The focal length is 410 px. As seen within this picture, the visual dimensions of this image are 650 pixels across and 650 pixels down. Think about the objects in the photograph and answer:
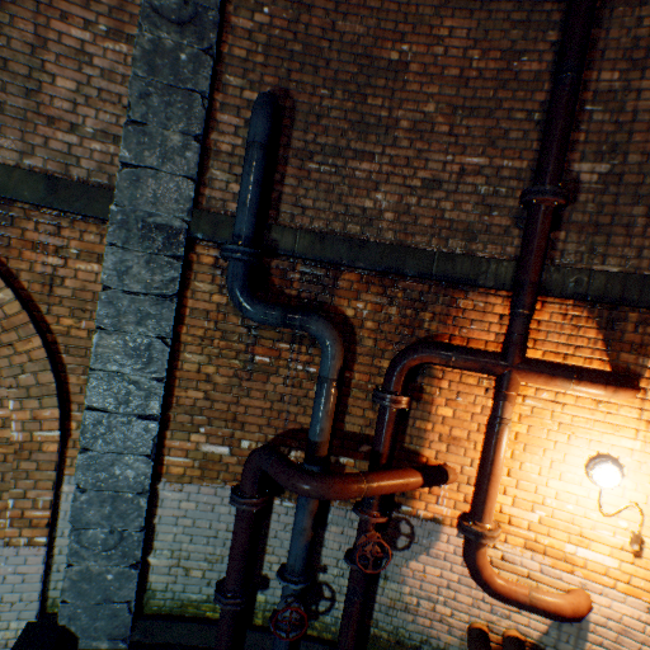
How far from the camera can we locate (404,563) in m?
4.06

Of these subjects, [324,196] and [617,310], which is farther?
[324,196]

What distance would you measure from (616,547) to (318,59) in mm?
5415

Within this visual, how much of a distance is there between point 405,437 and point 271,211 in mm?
2695

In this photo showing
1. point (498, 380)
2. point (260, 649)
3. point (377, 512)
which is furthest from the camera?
point (260, 649)

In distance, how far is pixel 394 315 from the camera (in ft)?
13.6

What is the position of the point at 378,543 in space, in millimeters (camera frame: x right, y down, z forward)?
(522, 2092, 3729)

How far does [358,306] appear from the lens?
4207 mm

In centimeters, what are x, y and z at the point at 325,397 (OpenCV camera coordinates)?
(2, 71, 387)

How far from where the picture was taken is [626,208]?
3557mm

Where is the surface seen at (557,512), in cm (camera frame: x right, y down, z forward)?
(220, 177, 361)

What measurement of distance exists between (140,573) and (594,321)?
200 inches

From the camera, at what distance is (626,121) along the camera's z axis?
3611 mm

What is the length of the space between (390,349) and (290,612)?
105 inches

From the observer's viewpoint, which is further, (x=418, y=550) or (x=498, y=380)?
(x=418, y=550)

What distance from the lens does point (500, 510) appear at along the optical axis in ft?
12.5

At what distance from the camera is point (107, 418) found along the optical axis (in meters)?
3.95

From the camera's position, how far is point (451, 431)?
3.98m

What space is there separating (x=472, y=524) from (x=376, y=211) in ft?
10.3

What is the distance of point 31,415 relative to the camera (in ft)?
12.7

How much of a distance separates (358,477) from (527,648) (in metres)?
2.50

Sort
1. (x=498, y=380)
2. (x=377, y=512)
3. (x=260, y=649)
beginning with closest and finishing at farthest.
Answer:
(x=498, y=380), (x=377, y=512), (x=260, y=649)
